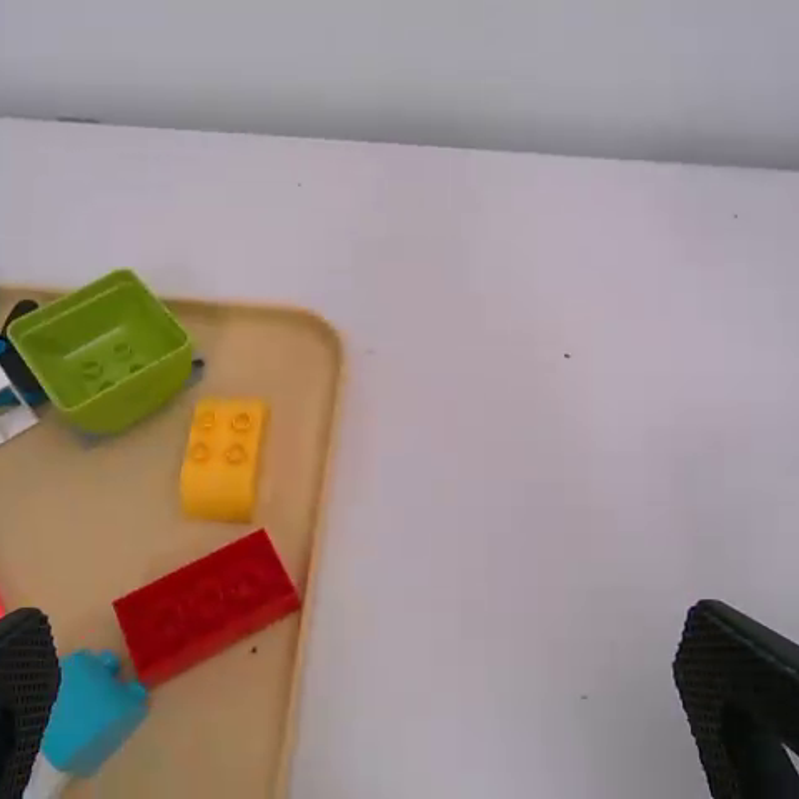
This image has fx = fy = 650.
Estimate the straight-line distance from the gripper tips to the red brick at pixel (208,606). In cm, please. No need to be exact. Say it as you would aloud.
Seventeen centimetres.
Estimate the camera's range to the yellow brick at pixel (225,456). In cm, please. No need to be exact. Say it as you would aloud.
Twenty-nine centimetres.
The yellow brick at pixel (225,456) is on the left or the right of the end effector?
Left.
